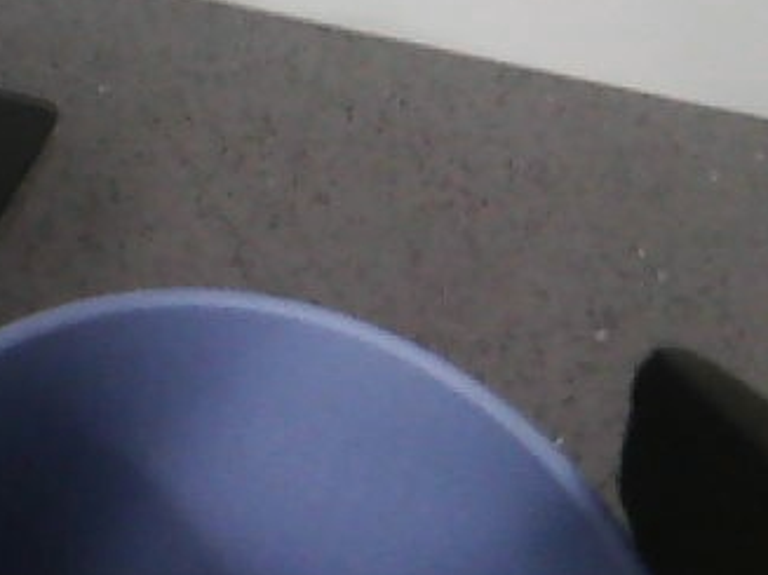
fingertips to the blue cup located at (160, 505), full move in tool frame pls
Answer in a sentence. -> In gripper coordinates, the offset from the fingertips to the blue cup located at (160, 505) is 1 centimeter left, 2 centimeters down and 2 centimeters forward.
